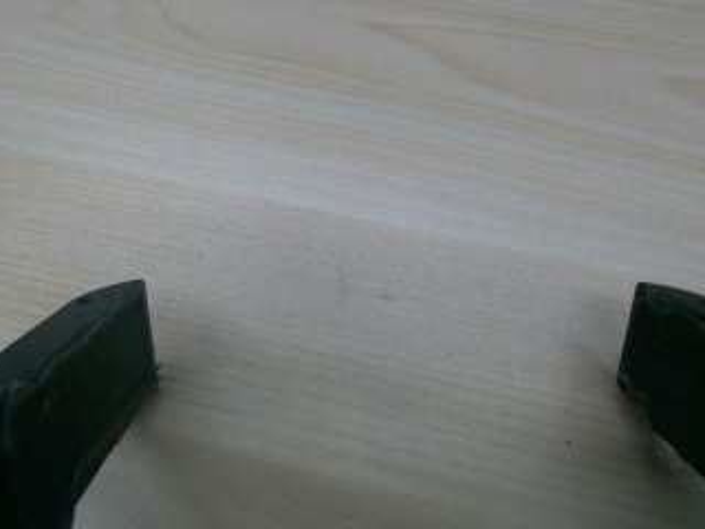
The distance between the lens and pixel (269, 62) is 15.6cm.
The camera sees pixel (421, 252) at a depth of 12.6cm.
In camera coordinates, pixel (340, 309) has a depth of 11.9cm.
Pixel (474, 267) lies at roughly 12.4cm from the camera.
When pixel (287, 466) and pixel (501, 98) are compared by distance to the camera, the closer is pixel (287, 466).
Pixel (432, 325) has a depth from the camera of 11.7cm.
